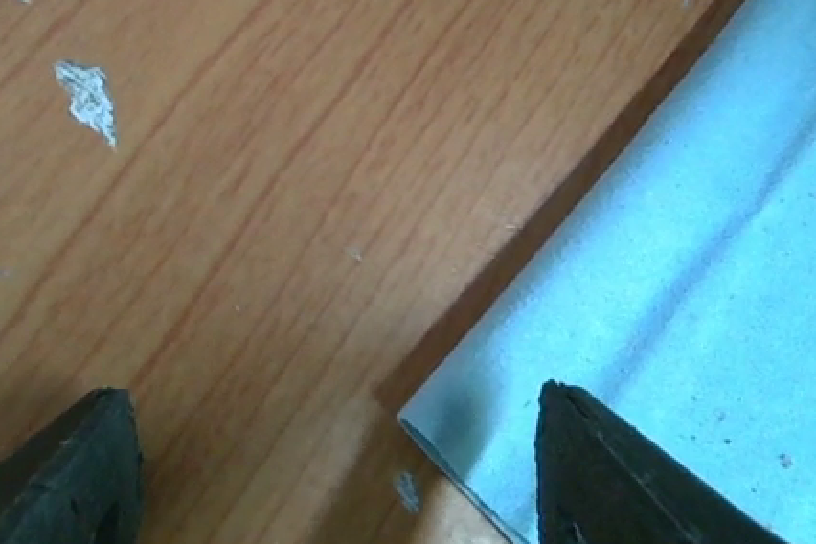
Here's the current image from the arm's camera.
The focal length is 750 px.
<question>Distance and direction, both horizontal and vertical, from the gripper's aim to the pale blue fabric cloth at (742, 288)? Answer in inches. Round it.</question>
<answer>Right 3 inches, up 0 inches</answer>
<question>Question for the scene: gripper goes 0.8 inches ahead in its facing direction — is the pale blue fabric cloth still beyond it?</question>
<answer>Yes</answer>
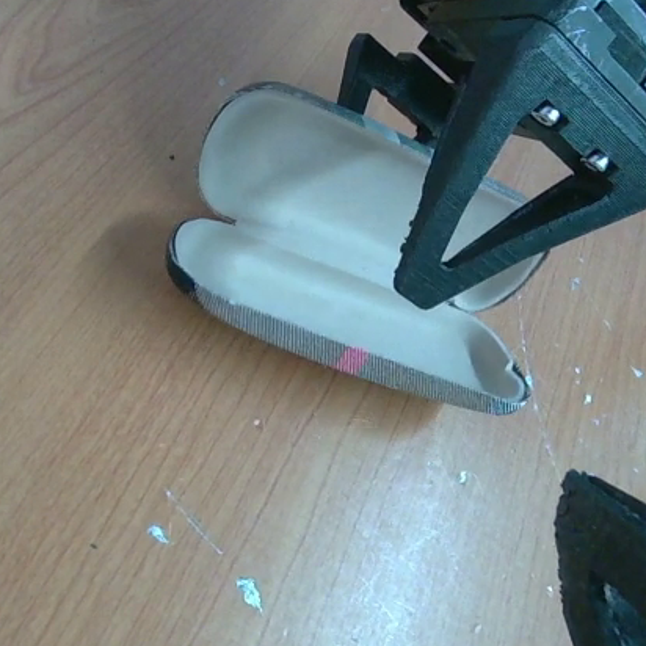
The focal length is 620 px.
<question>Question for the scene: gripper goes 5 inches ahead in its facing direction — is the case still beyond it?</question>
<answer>Yes</answer>
